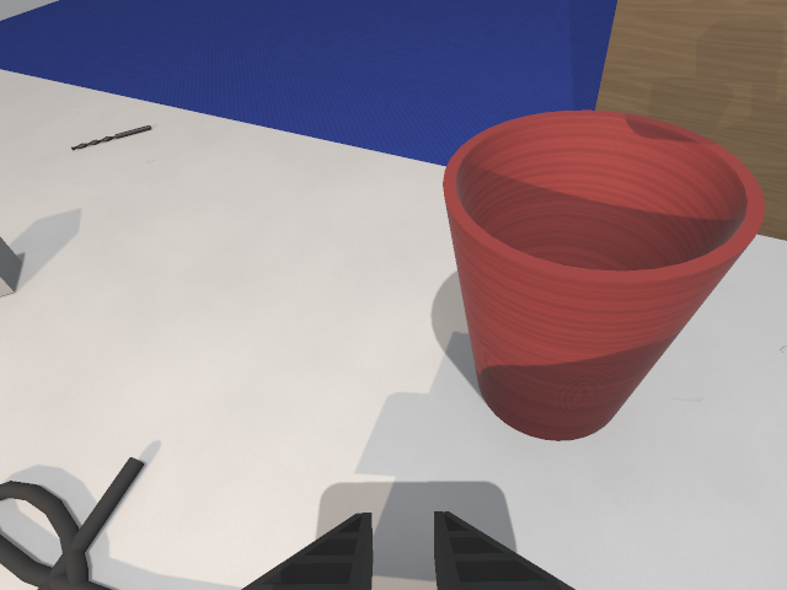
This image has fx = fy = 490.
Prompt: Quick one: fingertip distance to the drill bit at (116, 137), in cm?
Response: 31.2 centimetres

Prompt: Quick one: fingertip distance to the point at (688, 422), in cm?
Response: 9.3 centimetres

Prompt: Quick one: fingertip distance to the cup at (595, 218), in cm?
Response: 10.4 centimetres

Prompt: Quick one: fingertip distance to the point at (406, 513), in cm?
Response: 1.1 centimetres

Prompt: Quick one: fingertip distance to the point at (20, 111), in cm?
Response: 42.3 centimetres

